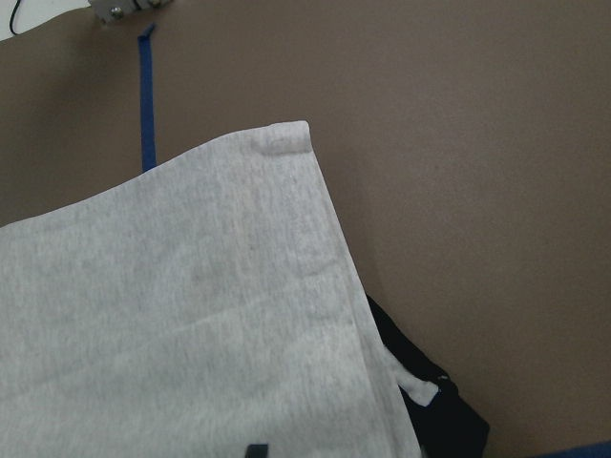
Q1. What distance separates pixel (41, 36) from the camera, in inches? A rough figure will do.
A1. About 15 inches.

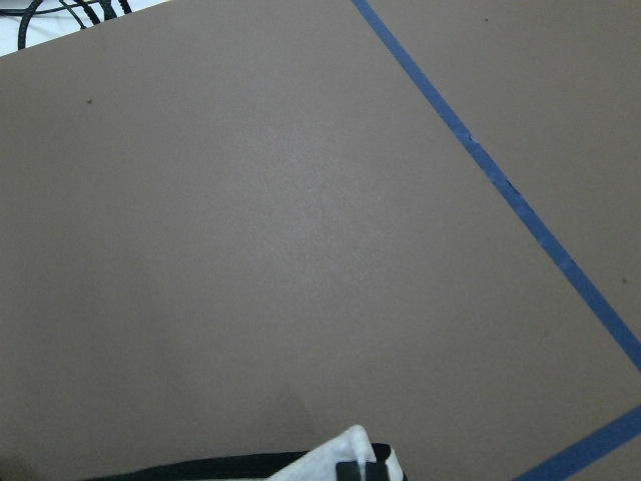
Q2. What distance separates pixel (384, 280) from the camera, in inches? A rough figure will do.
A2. About 10 inches.

